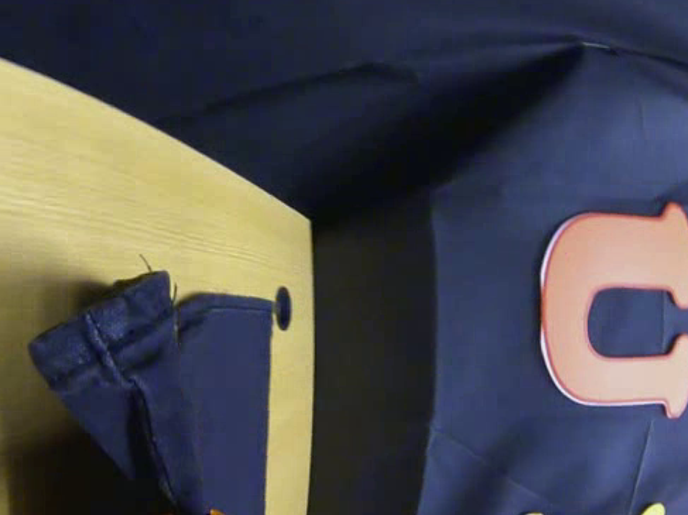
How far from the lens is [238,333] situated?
36.5cm

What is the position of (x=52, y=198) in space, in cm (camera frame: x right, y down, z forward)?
(-13.9, -4.0, 18.9)

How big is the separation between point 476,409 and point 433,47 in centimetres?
55.3

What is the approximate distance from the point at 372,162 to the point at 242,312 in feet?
1.20

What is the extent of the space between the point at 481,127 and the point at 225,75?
1.181ft

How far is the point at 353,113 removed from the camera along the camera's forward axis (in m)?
0.66

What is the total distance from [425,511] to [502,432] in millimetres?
160

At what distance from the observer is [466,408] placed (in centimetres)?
54.7

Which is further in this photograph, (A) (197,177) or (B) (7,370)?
(A) (197,177)

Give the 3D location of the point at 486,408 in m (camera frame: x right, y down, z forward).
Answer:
(0.199, 0.208, 0.547)

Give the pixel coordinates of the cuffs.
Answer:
(146,353)

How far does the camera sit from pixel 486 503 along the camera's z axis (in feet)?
1.72

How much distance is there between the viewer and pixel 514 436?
53.9cm

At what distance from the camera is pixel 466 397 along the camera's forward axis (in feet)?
1.80

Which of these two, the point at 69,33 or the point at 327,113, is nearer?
the point at 69,33

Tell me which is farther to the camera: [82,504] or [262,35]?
[262,35]

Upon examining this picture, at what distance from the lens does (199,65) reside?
0.57 metres

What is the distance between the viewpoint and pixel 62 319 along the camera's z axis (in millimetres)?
186
